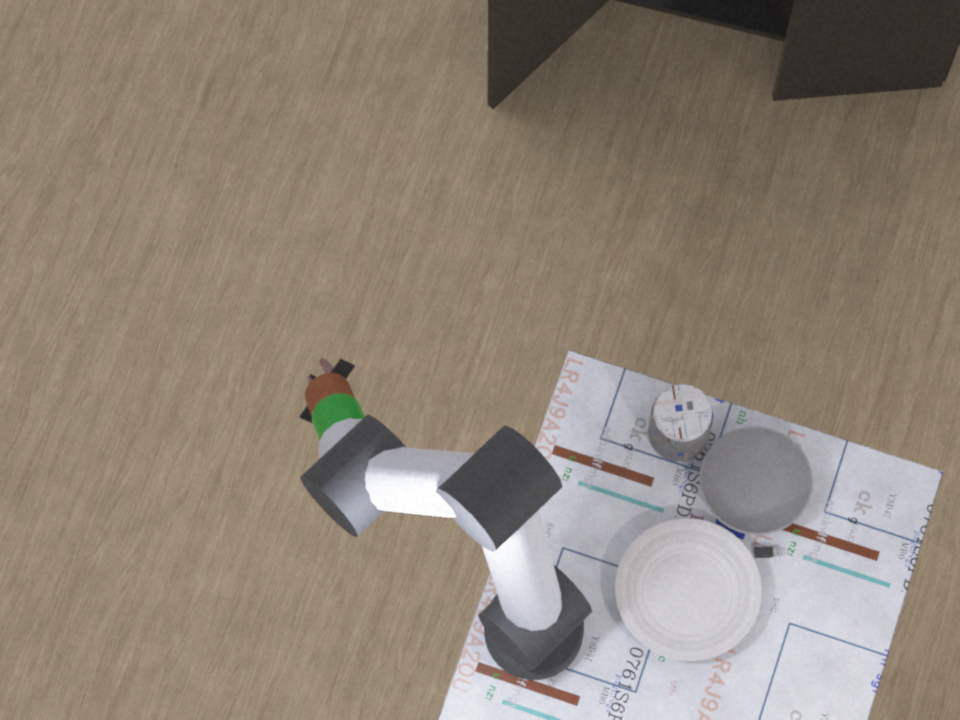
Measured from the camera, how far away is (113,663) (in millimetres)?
4487

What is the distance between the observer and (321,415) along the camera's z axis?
3.529 meters

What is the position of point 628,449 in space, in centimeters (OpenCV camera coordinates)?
(20.9, 12.6, 390.8)

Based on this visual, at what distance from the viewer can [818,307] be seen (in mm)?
4684

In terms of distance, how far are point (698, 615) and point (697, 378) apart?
0.880 meters

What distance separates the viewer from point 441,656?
4.490 metres

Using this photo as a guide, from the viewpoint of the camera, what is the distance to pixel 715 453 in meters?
3.879

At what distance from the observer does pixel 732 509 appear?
12.708 ft

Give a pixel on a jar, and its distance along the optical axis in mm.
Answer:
(680, 422), 3813 mm

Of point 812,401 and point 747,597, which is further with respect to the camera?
point 812,401

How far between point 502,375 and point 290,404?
357 mm

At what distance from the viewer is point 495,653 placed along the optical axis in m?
3.778

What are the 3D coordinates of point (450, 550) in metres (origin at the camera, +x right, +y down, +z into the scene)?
(-0.048, 0.311, 4.548)

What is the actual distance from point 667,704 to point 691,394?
1.394ft

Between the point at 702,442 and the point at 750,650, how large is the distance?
293 millimetres

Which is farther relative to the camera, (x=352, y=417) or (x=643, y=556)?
(x=643, y=556)

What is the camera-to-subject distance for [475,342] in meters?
4.664

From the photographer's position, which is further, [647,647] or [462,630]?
[462,630]

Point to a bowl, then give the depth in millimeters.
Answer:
(756, 480), 3889 millimeters
